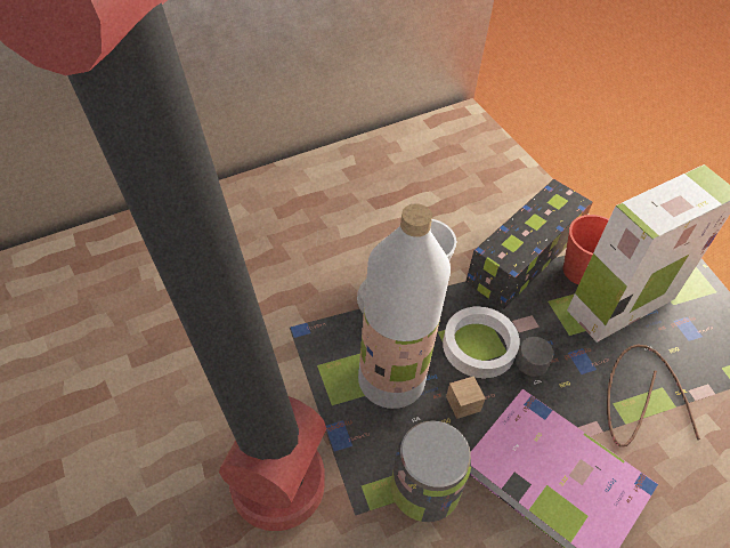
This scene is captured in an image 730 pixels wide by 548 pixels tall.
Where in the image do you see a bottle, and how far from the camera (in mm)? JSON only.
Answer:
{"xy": [402, 311], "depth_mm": 743}

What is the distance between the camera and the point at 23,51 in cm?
37.3

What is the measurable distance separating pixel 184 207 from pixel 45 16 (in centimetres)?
14.7

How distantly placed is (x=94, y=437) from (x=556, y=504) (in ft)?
1.817

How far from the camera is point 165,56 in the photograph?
40.1 centimetres

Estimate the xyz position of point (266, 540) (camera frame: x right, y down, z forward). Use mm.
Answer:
(-110, 298, 795)

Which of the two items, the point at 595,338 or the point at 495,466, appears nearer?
the point at 495,466

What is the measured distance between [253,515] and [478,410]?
30.9 centimetres

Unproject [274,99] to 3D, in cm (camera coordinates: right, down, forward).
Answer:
(-14.1, -27.0, 110.1)

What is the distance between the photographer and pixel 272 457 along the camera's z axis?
70.9 cm

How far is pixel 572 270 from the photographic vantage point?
3.392 feet

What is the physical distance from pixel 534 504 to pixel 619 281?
0.971ft

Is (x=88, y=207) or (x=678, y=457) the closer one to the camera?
(x=678, y=457)

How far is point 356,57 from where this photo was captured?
1.123 m

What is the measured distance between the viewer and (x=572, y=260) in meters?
1.021

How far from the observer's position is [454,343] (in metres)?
0.945

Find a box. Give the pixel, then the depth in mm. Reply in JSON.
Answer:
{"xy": [649, 250], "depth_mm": 838}

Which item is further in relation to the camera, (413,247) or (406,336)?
(406,336)

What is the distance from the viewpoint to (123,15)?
1.160ft
